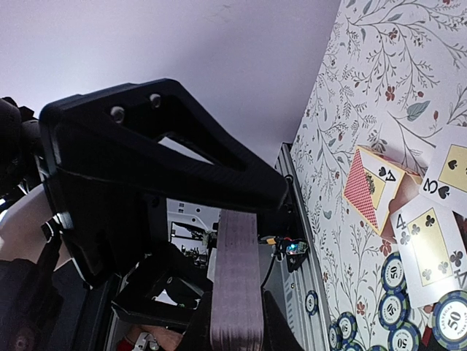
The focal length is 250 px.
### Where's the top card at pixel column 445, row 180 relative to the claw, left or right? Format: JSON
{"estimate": "right"}

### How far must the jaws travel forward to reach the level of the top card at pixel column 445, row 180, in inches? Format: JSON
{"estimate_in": 2.5}

